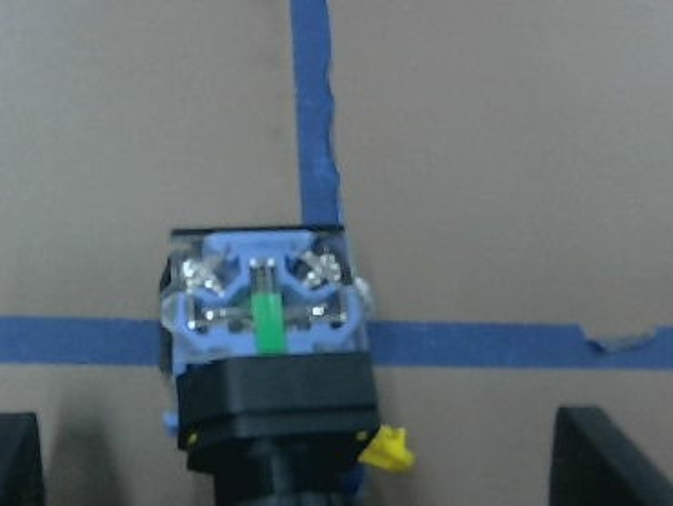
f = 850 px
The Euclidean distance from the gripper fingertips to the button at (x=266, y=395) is 2.5 centimetres.
